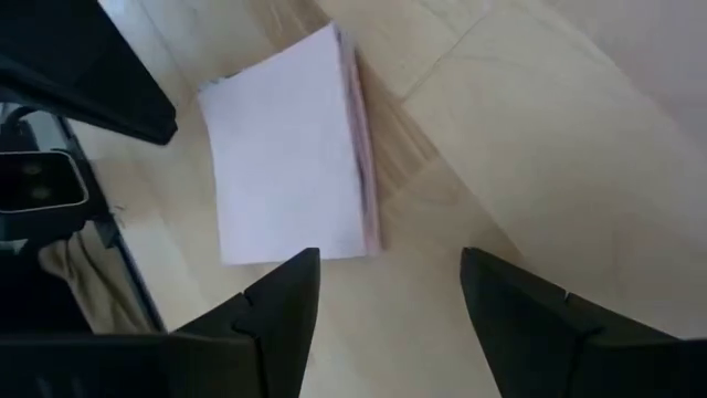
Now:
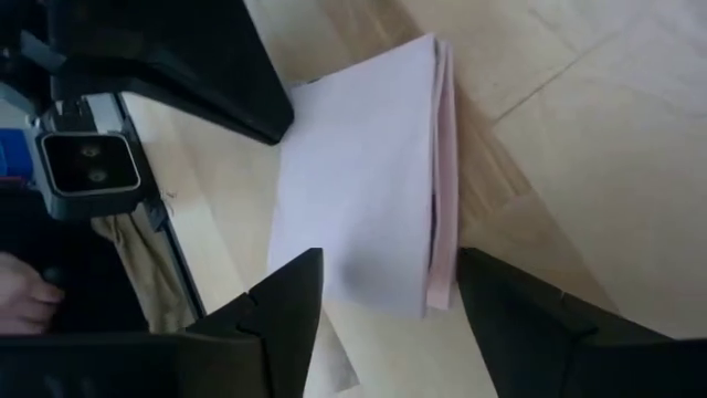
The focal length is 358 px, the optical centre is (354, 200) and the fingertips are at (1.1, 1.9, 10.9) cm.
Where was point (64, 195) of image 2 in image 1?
[7, 212]
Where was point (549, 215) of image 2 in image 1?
[455, 175]
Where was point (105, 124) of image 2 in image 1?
[48, 143]
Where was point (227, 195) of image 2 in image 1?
[177, 202]
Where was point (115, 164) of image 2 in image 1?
[59, 181]
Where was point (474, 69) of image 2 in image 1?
[380, 55]
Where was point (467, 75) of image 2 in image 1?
[375, 61]
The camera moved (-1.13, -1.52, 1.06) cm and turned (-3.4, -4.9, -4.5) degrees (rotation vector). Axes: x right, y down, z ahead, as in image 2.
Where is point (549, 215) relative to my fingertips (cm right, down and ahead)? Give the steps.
In image 1: (455, 175)
Lens distortion: small
With the camera's turn undone = (455, 175) rotated by (3.4, 4.9, 4.5) degrees = (492, 162)
Disparity in x = 492 - 549 = -57 px
Pixels from centre = 492 - 354 = 138 px
Depth = (focal length * move right - pixels from centre * move ahead) / disparity = (358 * (-1.13) - 138 * 1.06) / (-57) = (-404.54 - 146.28) / (-57) = -550.82 / (-57) = 9.7 cm
Right of the camera = (x - centre x) * depth / focal length = (549 - 354) * 9.7 / 358 = 5.3 cm
Down from the camera = (y - centre y) * depth / focal length = (215 - 200) * 9.7 / 358 = 0.4 cm
Offset = (right, down, depth) - fingertips = (5.3, 0.4, 9.7) - (1.1, 1.9, 10.9) = (4.2, -1.5, -1.2) cm
If I closed now, would that point be between the fingertips? no
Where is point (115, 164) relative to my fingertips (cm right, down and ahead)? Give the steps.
In image 1: (59, 181)
Lens distortion: small
With the camera's turn undone = (59, 181) rotated by (3.4, 4.9, 4.5) degrees = (108, 141)
Disparity in y = 141 - 164 = -23 px
Pixels from centre = 141 - 200 = -59 px
Depth = (focal length * move down - pixels from centre * move ahead) / disparity = (358 * (-1.52) - (-59) * 1.06) / (-23) = (-544.16 - (-62.54)) / (-23) = -481.62 / (-23) = 20.9 cm
Right of the camera: about -14.1 cm
Down from the camera: about -2.2 cm
Offset = (right, down, depth) - fingertips = (-14.1, -2.2, 20.9) - (1.1, 1.9, 10.9) = (-15.2, -4.1, 10.0) cm
If I closed now, would that point be between the fingertips? no
